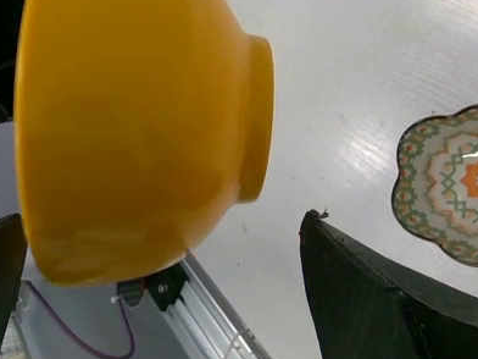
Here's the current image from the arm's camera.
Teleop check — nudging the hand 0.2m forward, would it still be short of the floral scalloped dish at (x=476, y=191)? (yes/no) No.
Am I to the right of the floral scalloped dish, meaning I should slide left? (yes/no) No.
